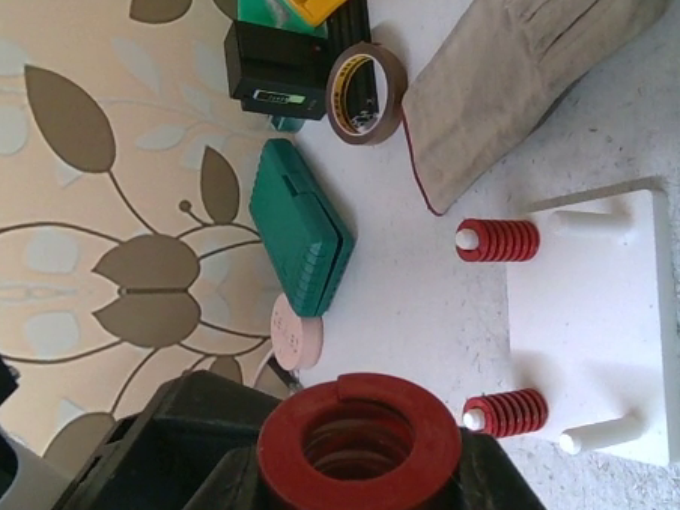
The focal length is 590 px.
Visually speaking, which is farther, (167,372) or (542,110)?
(167,372)

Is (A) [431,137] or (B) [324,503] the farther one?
(A) [431,137]

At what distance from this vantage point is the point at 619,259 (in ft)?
1.148

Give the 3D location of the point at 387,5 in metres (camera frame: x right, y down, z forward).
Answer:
(0.048, -0.254, 0.598)

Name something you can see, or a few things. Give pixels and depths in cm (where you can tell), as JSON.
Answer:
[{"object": "glove", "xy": [530, 42], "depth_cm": 40.0}, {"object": "tape roll", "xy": [364, 92], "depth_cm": 60.8}, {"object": "green case", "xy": [304, 230], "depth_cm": 65.6}, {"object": "large red spring", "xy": [358, 479]}]

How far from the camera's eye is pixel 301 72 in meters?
0.667

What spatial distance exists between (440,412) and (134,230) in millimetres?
737

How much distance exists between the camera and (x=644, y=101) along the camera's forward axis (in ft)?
1.153

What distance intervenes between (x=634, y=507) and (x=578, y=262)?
0.154m

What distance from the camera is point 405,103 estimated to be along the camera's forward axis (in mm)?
548

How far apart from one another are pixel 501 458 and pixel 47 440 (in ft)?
2.524

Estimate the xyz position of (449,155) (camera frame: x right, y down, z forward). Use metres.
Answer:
(0.091, -0.082, 0.487)

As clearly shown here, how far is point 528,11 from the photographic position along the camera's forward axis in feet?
1.328

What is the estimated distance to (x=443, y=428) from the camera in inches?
3.40

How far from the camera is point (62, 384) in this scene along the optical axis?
72.2 cm

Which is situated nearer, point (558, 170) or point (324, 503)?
point (324, 503)

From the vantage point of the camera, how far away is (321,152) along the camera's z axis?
72.6 cm

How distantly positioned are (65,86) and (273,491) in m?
0.780
